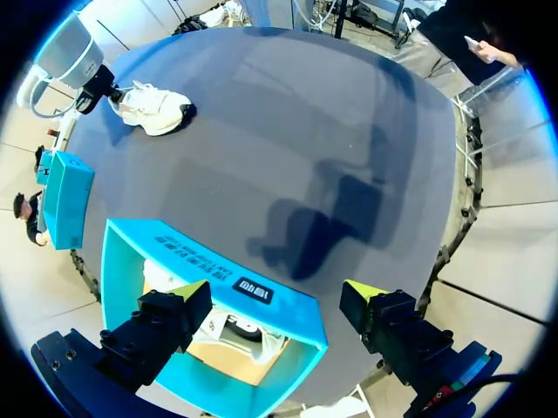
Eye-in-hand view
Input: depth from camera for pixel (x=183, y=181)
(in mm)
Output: about 344 mm
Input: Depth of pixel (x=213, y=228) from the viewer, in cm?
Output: about 33.2 cm
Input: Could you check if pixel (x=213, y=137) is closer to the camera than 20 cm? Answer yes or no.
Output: no
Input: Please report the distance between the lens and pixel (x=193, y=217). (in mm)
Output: about 337 mm
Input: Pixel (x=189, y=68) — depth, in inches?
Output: about 14.4 in
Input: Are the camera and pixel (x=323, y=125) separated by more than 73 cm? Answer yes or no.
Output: no
